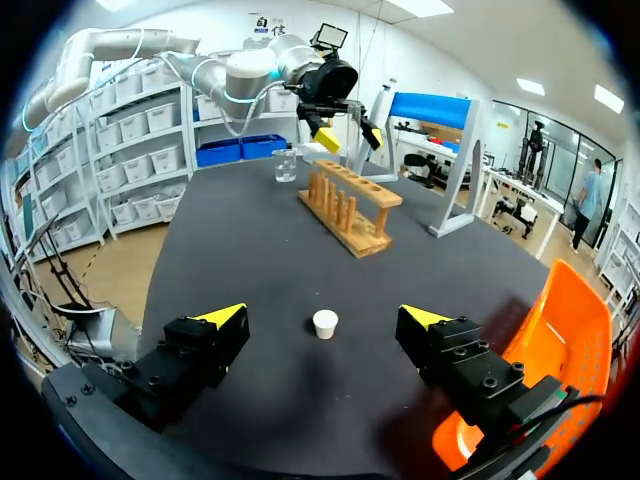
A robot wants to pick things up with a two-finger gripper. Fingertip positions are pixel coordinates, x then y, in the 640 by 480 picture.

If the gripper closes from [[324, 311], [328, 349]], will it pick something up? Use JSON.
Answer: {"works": true}

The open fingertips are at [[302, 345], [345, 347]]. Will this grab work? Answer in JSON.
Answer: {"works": false, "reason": "slips"}

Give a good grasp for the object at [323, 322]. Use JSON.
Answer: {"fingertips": [[303, 327], [346, 330]]}

